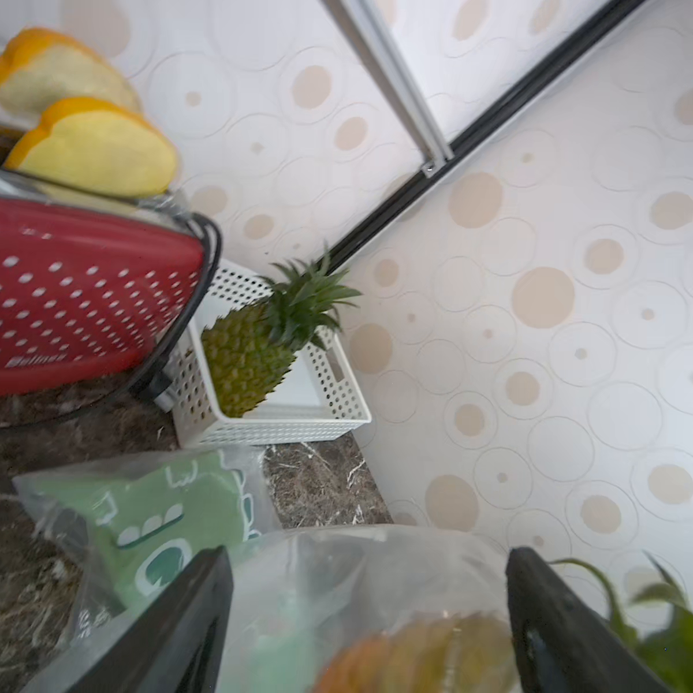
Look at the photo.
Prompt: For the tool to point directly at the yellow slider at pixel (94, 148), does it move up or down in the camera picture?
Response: up

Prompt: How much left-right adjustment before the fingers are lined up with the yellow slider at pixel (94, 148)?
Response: left 187 mm

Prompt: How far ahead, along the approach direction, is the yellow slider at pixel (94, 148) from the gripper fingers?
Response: 235 mm

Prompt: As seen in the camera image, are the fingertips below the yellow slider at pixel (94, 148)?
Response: yes

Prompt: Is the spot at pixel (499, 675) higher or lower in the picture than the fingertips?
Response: lower

